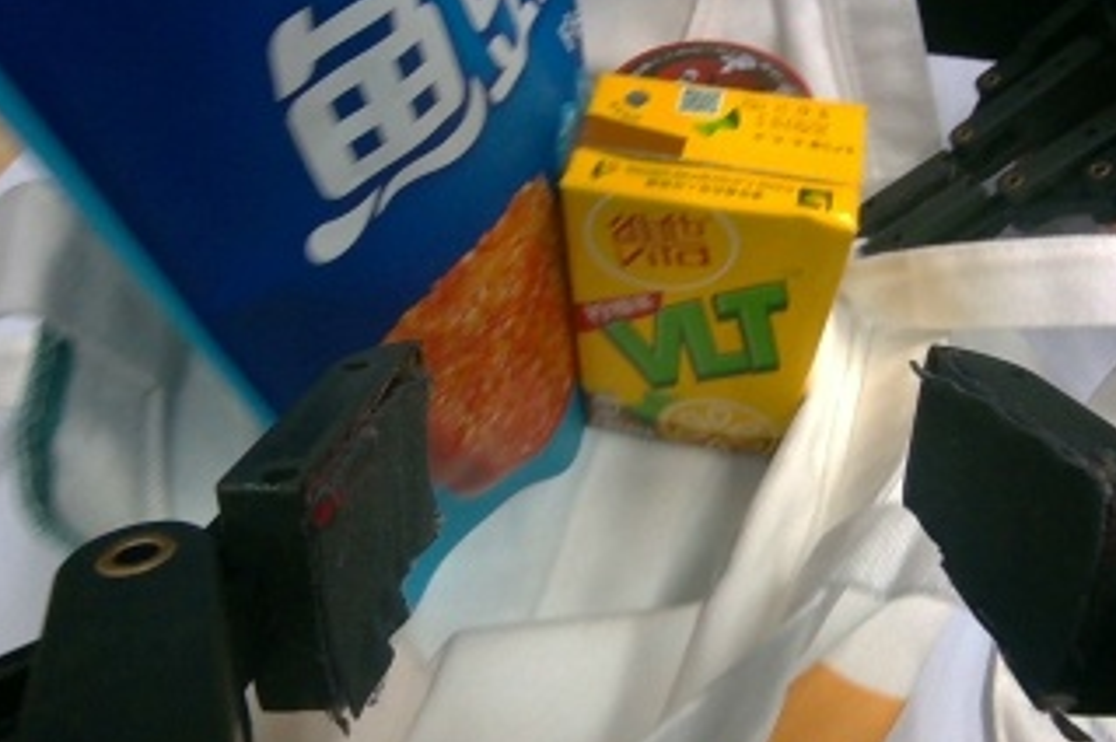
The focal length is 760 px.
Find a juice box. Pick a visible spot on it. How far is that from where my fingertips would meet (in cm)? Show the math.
Where the fingertips would meet: pixel (666, 422), depth ≈ 11.4 cm
Juice box: pixel (708, 281), depth ≈ 18.0 cm
Ahead = object depth − fingertip depth = 18.0 − 11.4 = 6.6 cm
Right of the fingertips ≈ 1.6 cm
Down from the fingertips ≈ -2.9 cm
Straight-line distance = √(ahead² + right² + down²) = √(6.6² + 1.6² + (-2.9)²) = 7.4 cm
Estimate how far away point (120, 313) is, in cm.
12.8
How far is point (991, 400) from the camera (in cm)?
8.5
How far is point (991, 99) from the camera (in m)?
0.249
